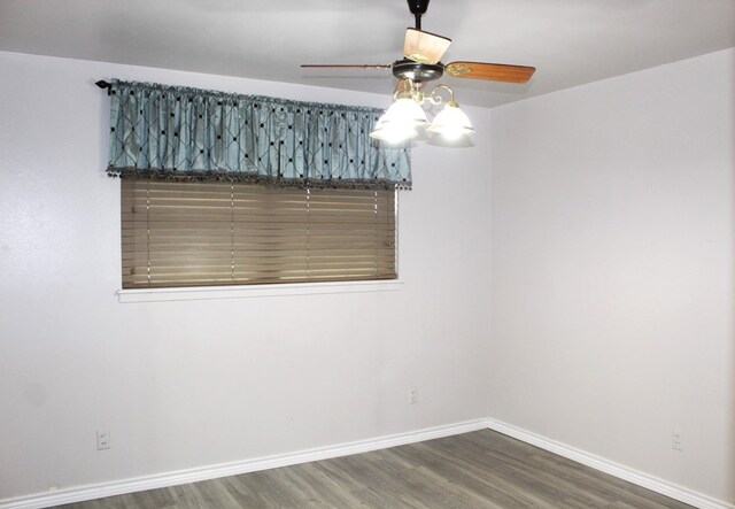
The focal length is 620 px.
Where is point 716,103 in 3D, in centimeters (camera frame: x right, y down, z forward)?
(197, -85, 348)

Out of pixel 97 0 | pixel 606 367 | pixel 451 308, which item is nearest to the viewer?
pixel 97 0

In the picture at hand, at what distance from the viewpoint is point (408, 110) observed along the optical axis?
247 centimetres

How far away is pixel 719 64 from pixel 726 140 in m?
0.43

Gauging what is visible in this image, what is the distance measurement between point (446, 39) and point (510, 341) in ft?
10.1

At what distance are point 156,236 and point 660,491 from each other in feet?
11.4

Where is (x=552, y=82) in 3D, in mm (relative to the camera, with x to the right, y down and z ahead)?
(1245, -1156, 4137)

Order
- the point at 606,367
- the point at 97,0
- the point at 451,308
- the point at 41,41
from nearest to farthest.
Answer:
the point at 97,0
the point at 41,41
the point at 606,367
the point at 451,308

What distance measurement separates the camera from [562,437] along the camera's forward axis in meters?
4.42

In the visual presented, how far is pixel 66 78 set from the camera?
3.58 m

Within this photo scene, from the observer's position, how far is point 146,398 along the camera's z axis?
12.5 ft

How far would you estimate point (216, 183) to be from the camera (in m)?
4.01

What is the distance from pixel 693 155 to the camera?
3.60 m

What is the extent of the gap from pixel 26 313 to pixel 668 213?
3816 millimetres

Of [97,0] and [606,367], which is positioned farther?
[606,367]

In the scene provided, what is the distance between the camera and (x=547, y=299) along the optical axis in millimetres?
4535

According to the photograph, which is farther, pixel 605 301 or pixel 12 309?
pixel 605 301

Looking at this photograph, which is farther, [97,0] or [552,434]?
[552,434]

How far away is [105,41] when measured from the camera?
3.27 m

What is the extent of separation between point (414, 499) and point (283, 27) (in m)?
2.75

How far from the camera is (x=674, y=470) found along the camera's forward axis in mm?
3693

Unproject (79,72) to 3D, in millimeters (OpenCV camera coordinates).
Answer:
(-1689, -1065, 3619)

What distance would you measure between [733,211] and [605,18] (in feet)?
4.43
